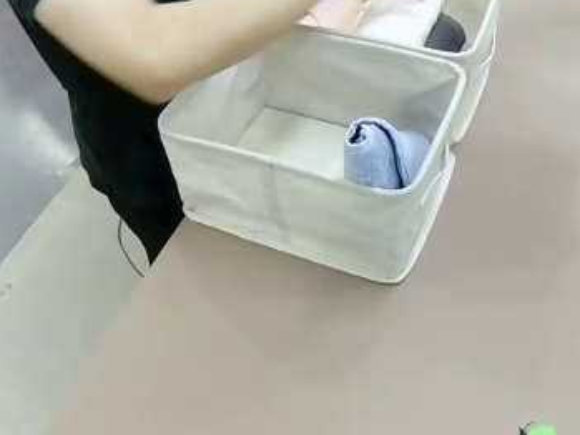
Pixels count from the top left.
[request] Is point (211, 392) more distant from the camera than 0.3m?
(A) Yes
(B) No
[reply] (A)
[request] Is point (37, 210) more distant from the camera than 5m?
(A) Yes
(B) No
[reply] (B)
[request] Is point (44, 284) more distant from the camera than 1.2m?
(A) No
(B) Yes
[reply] (B)
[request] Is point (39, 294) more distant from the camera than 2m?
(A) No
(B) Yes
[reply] (A)
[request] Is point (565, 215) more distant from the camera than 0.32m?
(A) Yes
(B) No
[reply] (A)
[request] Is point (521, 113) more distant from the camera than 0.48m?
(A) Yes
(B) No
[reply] (A)
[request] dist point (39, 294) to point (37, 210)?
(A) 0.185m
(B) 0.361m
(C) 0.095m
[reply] (B)
